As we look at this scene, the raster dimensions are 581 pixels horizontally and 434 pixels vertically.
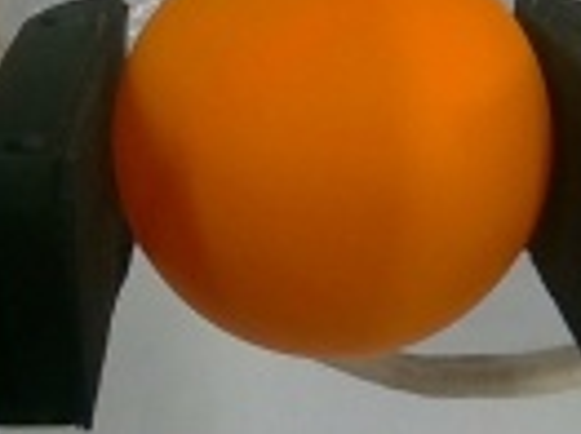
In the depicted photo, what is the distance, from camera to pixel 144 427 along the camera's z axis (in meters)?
0.33

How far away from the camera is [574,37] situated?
9.5 centimetres

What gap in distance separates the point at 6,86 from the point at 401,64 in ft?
0.12

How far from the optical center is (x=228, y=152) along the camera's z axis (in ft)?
0.29

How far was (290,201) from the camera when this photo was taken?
0.287 ft

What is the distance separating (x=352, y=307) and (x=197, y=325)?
0.24 meters

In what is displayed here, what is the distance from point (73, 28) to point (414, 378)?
0.06 meters

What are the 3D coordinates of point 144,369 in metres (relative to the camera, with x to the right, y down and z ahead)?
(-0.049, 0.050, 0.330)

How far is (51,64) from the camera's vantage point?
91 millimetres

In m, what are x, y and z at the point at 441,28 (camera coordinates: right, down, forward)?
(0.014, -0.018, 0.090)

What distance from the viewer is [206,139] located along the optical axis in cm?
8.9

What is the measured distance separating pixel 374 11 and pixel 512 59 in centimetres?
1.5

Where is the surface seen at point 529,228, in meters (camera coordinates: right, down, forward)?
(0.024, 0.001, 0.097)

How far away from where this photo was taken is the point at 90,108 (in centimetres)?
8.5

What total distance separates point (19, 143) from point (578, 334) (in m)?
0.05

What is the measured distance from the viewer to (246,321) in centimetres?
9.5

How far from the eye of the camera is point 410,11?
90 millimetres
